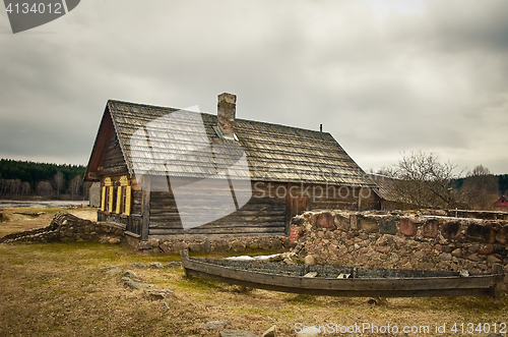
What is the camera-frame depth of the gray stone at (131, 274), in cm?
690.6
